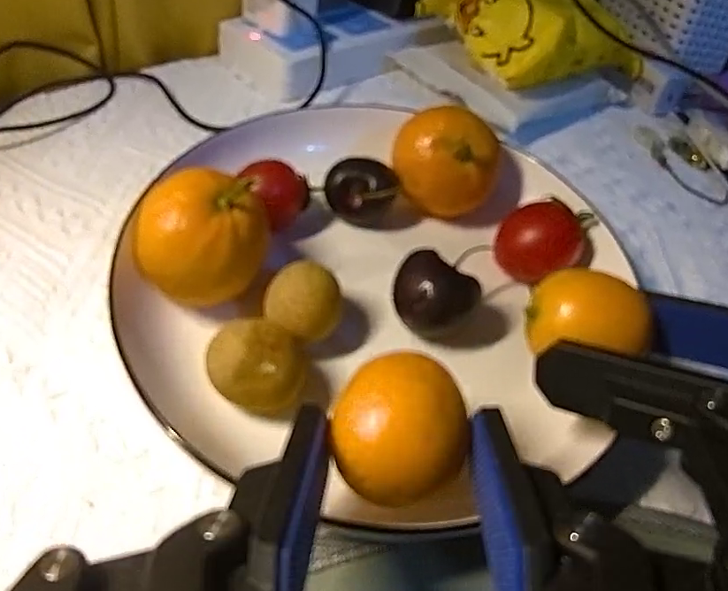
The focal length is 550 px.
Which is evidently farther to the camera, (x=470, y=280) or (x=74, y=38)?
(x=74, y=38)

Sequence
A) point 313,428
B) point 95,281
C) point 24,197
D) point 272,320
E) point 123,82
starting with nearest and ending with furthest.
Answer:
point 313,428
point 272,320
point 95,281
point 24,197
point 123,82

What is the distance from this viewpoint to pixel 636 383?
0.111 meters

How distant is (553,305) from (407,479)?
0.063 metres

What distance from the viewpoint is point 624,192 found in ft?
0.871

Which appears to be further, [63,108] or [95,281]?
[63,108]

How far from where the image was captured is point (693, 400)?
98mm

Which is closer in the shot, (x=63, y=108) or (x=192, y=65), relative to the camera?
(x=63, y=108)

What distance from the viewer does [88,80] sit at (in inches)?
10.90

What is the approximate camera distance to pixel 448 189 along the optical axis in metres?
0.202

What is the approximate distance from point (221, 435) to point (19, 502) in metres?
0.069

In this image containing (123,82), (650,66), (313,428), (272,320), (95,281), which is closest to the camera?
(313,428)

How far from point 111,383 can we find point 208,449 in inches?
2.23

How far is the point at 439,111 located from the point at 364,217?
0.051m

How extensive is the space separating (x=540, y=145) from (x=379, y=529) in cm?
23.7

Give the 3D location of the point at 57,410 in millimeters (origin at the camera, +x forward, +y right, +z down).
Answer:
(150, -97, 36)

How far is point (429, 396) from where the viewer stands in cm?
11.2

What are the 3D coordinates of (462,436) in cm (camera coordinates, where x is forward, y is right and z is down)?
(11.5, 2.1, 3.1)

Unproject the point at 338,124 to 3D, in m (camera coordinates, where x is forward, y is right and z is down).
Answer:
(0.223, -0.011, -0.073)

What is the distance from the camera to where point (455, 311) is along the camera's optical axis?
0.554 ft

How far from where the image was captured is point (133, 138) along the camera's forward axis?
245 millimetres

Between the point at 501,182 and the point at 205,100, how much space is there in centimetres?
16.5

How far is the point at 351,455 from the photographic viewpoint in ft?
0.362
